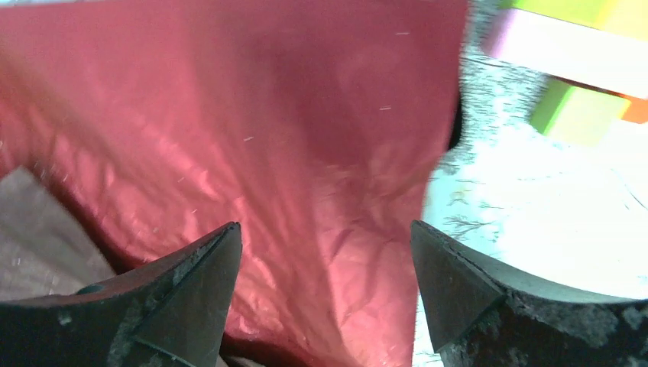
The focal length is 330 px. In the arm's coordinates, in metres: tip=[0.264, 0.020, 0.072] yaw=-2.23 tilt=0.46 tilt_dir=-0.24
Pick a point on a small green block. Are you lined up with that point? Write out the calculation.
Small green block: at (577, 111)
Spot straight below the gripper: (345, 175)
Offset right in the image ≈ 0.108 m
Offset up in the image ≈ 0.047 m
Image right, in the arm's axes = (cos(yaw), sin(yaw)) = (cos(-2.23), sin(-2.23)) = (-0.612, -0.790)
Image up, in the arm's axes = (-sin(yaw), cos(yaw)) = (0.790, -0.612)
Move = offset right · image right + offset up · image up = 0.108 · (-0.612, -0.790) + 0.047 · (0.790, -0.612) = (-0.029, -0.114) m
Target = tip + move = (0.264, 0.020) + (-0.029, -0.114) = (0.235, -0.094) m
Length of the move = √((-0.029)² + (-0.114)²) = 0.118 m
Lined up (within 0.02 m)? 0.118 ≥ 0.02, so no
